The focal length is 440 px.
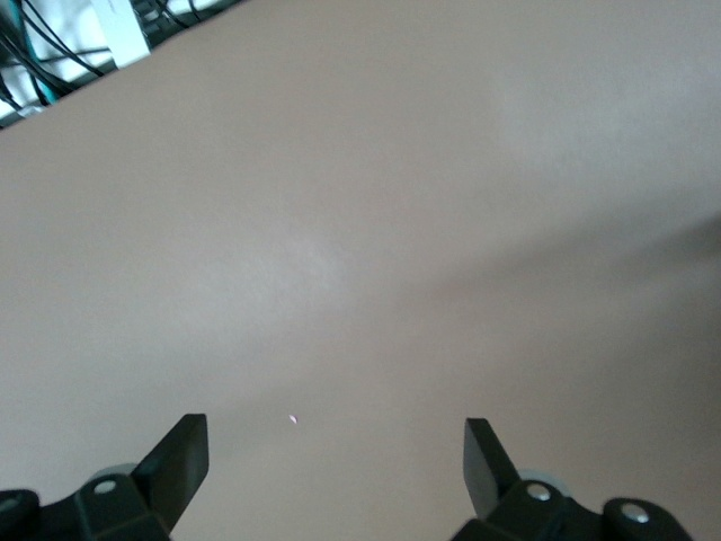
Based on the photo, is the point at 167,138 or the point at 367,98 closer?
the point at 367,98

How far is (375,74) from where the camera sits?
1.343 ft

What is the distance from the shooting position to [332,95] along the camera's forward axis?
41.6 cm

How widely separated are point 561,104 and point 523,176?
71 millimetres

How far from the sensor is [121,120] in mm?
447

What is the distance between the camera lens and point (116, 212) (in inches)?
17.96

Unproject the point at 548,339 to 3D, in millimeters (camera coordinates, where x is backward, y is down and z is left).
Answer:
(-409, 61, -173)

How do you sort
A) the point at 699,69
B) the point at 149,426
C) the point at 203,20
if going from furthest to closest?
the point at 149,426 → the point at 203,20 → the point at 699,69

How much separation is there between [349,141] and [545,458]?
0.359 m

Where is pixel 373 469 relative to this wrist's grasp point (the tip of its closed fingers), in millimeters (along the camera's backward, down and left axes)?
(-279, 135, -20)

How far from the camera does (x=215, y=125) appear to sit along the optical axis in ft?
1.424

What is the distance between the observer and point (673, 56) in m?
0.375

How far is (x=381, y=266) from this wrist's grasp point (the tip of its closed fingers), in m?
0.271

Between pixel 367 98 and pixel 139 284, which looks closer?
pixel 367 98

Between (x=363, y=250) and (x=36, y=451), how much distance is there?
44.0 cm

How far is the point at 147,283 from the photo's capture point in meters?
0.458

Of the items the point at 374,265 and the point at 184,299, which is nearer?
the point at 374,265

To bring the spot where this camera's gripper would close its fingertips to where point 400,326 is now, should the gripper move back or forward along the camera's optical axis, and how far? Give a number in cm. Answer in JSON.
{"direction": "forward", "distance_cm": 26.2}

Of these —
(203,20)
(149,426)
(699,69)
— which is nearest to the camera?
(699,69)

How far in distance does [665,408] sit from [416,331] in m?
0.240

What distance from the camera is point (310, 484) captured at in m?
0.454

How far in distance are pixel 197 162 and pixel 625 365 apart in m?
0.458

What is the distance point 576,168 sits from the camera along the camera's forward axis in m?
0.393

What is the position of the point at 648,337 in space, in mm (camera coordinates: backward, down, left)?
(-397, 57, -261)

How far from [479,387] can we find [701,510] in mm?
231

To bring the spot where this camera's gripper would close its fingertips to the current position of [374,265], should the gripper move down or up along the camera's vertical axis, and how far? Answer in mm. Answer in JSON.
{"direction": "up", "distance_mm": 72}

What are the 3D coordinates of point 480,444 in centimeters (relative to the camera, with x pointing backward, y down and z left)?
(-13.1, 5.1, -3.5)
